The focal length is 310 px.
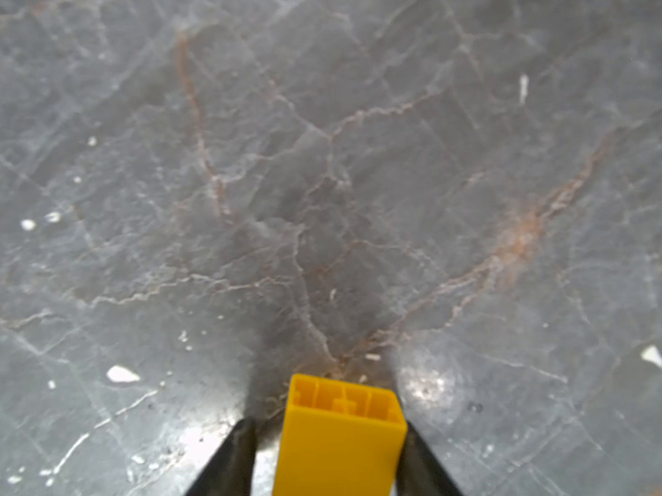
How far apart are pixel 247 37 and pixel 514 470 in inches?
5.61

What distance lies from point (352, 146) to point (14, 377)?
0.116 metres

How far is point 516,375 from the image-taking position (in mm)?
93

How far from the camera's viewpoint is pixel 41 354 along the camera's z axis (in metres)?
0.087

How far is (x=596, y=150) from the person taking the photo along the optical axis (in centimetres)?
8.4

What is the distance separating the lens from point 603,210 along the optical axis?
0.087 metres

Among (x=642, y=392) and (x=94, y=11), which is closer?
(x=94, y=11)

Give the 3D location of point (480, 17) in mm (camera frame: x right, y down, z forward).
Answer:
(37, -53, 78)

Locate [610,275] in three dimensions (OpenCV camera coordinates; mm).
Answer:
(81, 7, 89)

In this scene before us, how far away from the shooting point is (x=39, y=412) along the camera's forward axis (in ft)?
0.295

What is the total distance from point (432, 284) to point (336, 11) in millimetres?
70

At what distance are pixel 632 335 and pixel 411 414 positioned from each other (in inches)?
2.75

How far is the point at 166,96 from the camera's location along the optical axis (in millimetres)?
79

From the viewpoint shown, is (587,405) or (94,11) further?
(587,405)

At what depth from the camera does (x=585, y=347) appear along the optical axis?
0.093m

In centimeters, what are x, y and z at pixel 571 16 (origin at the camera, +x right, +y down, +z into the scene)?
(6.0, -5.4, 7.9)

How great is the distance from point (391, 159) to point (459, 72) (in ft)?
0.085

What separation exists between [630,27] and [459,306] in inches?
3.08

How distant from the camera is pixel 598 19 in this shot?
0.261 feet

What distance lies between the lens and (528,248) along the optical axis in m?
0.088
